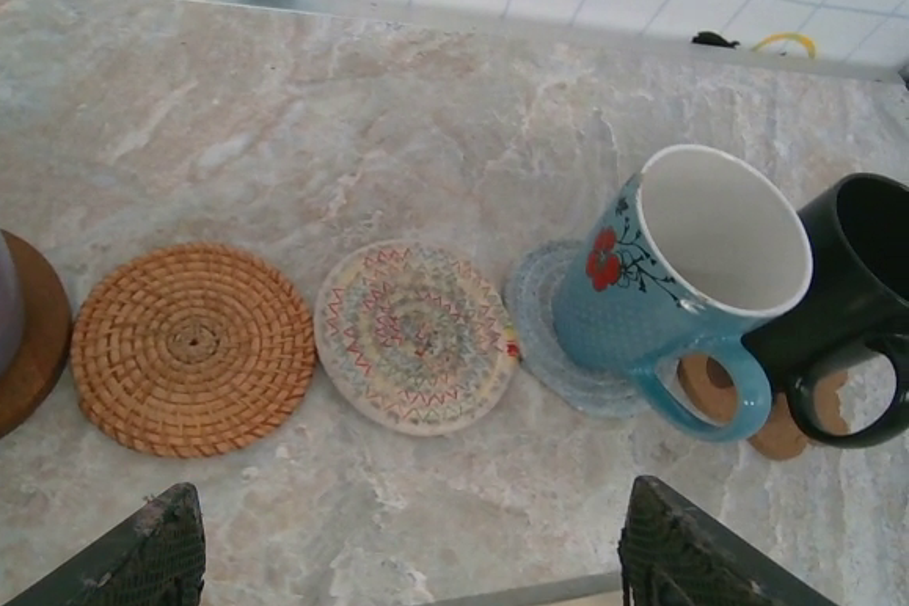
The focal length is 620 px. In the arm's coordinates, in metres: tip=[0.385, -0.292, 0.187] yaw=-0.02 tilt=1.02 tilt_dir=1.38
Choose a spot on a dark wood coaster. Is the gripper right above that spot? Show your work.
Dark wood coaster: at (22, 369)
Going straight down, the gripper lands at: (292, 595)
Error right in the image ~ -0.119 m
Error up in the image ~ 0.082 m
Image right, in the arm's axes = (cos(yaw), sin(yaw)) = (cos(-0.02), sin(-0.02)) = (1.000, -0.020)
Image up, in the arm's axes = (-sin(yaw), cos(yaw)) = (0.020, 1.000)
Move = error right * image right + error up * image up = -0.119 * (1.000, -0.020) + 0.082 * (0.020, 1.000) = (-0.117, 0.084) m
New position = tip + move = (0.385, -0.292) + (-0.117, 0.084) = (0.268, -0.208) m
Length of the move = sqrt((-0.117)**2 + 0.084**2) = 0.144 m
Lined up (within 0.02 m)? 0.144 >= 0.02, so no
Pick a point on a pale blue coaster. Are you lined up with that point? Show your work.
Pale blue coaster: at (532, 316)
Going straight down, the gripper lands at: (292, 595)
Error right in the image ~ 0.115 m
Error up in the image ~ 0.138 m
Image right, in the arm's axes = (cos(yaw), sin(yaw)) = (cos(-0.02), sin(-0.02)) = (1.000, -0.020)
Image up, in the arm's axes = (-sin(yaw), cos(yaw)) = (0.020, 1.000)
Move = error right * image right + error up * image up = 0.115 * (1.000, -0.020) + 0.138 * (0.020, 1.000) = (0.118, 0.136) m
New position = tip + move = (0.385, -0.292) + (0.118, 0.136) = (0.503, -0.156) m
Length of the move = sqrt(0.118**2 + 0.136**2) = 0.180 m
Lined up (within 0.02 m)? 0.180 >= 0.02, so no
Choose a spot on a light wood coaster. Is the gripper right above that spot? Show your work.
Light wood coaster: at (713, 383)
Going straight down, the gripper lands at: (292, 595)
Error right in the image ~ 0.221 m
Error up in the image ~ 0.109 m
Image right, in the arm's axes = (cos(yaw), sin(yaw)) = (cos(-0.02), sin(-0.02)) = (1.000, -0.020)
Image up, in the arm's axes = (-sin(yaw), cos(yaw)) = (0.020, 1.000)
Move = error right * image right + error up * image up = 0.221 * (1.000, -0.020) + 0.109 * (0.020, 1.000) = (0.223, 0.105) m
New position = tip + move = (0.385, -0.292) + (0.223, 0.105) = (0.608, -0.187) m
Length of the move = sqrt(0.223**2 + 0.105**2) = 0.246 m
Lined up (within 0.02 m)? 0.246 >= 0.02, so no
